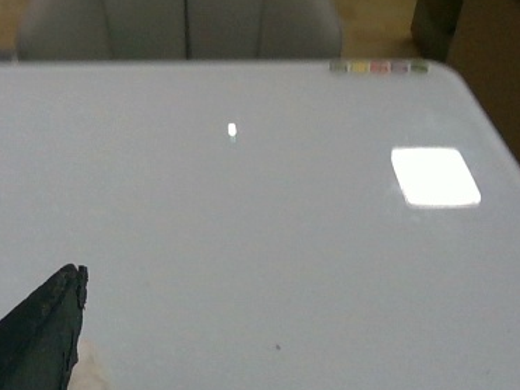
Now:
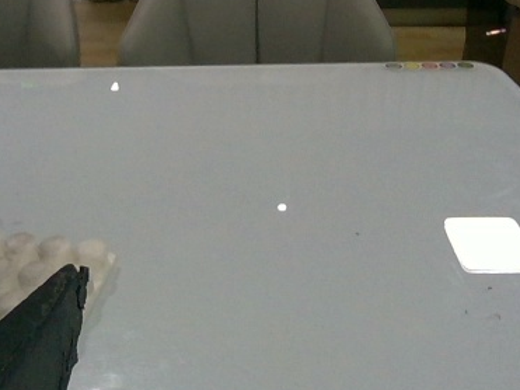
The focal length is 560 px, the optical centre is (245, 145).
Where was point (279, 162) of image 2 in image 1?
[194, 218]
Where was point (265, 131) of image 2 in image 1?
[181, 166]
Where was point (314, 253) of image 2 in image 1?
[223, 371]
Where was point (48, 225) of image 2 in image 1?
out of view
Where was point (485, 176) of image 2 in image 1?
[429, 240]
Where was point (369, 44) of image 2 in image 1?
[312, 30]
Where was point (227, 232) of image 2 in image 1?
[121, 337]
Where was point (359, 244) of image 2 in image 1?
[277, 356]
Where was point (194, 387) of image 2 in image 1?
out of view
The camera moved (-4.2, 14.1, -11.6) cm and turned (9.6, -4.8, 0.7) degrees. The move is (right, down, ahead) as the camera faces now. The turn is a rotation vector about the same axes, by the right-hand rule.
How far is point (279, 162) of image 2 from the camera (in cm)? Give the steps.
Match in image 1: (194, 218)
Lens distortion: small
With the camera's turn undone = (194, 218) rotated by (-9.6, 4.8, -0.7) degrees = (242, 316)
Parallax in y = 316 − 162 = 154 px
Pixels from centre = 316 − 145 = 171 px
Depth = (focal length × move down − pixels from centre × move ahead) ÷ parallax = (560 × 14.1 − 171 × (-11.6)) ÷ 154 = (7896 − (-1983.6)) ÷ 154 = 9879.6 ÷ 154 = 64.2 cm
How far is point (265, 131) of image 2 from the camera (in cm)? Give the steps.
Match in image 1: (181, 166)
Lens distortion: small
With the camera's turn undone = (181, 166) rotated by (-9.6, 4.8, -0.7) degrees = (228, 262)
Parallax in y = 262 − 131 = 131 px
Pixels from centre = 262 − 145 = 117 px
Depth = (focal length × move down − pixels from centre × move ahead) ÷ parallax = (560 × 14.1 − 117 × (-11.6)) ÷ 131 = (7896 − (-1357.2)) ÷ 131 = 9253.2 ÷ 131 = 70.6 cm
